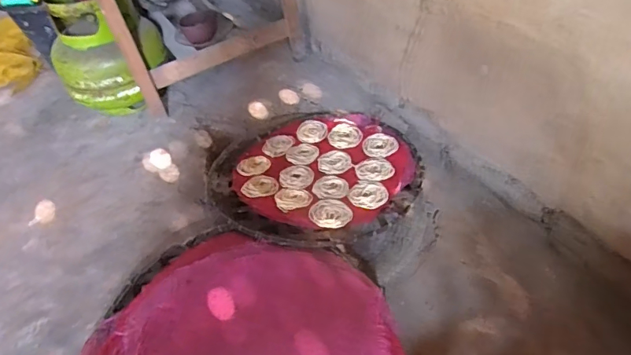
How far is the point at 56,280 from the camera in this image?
2.810ft

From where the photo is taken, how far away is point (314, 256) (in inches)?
29.61

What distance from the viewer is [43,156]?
1.15 meters

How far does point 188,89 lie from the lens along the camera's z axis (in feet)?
4.17

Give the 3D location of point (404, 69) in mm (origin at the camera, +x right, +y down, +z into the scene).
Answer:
(182, -220, 972)

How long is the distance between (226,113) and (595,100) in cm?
82.7

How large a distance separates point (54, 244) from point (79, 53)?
0.47m

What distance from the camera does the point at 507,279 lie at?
0.75 m

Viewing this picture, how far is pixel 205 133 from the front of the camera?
1.15 meters

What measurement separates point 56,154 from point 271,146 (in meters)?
0.54

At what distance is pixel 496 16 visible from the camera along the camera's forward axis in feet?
2.29

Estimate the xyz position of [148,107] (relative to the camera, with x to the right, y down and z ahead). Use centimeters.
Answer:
(-41.2, -17.3, 117.7)

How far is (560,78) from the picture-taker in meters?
0.65

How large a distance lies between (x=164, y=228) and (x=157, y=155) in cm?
24.6

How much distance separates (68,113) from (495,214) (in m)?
1.07

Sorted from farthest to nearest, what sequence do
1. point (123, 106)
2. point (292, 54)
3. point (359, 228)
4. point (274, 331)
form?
point (292, 54) → point (123, 106) → point (359, 228) → point (274, 331)

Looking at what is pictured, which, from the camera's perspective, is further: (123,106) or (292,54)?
(292,54)

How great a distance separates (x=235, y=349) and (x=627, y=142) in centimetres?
58.0

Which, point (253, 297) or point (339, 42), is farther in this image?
point (339, 42)

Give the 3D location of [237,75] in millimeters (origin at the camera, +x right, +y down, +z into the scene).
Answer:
(-212, -278, 1294)

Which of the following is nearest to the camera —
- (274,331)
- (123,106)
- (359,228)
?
(274,331)

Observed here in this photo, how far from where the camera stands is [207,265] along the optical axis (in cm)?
77.0
